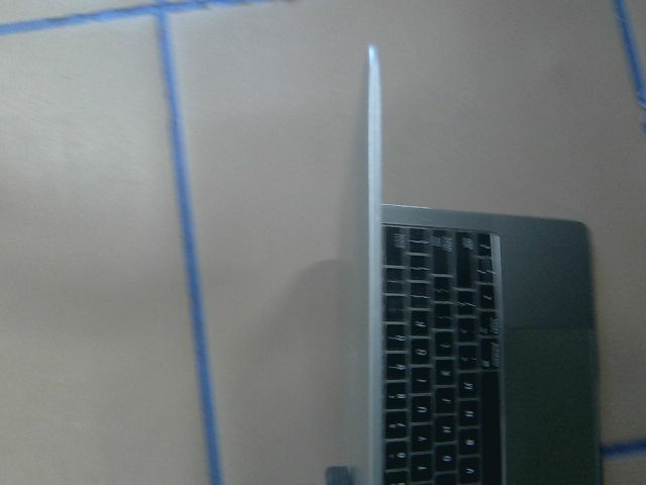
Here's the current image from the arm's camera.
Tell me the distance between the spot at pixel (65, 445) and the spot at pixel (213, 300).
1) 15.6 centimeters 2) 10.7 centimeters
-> 1)
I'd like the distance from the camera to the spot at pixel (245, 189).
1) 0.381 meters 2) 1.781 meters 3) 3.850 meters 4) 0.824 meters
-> 1)
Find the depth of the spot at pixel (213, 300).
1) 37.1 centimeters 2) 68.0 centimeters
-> 1)
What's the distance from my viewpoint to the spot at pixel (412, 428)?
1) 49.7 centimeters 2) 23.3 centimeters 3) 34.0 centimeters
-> 3)
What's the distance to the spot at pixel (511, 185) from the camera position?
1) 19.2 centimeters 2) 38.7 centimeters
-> 2)
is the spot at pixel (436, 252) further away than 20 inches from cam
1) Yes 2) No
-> 2)
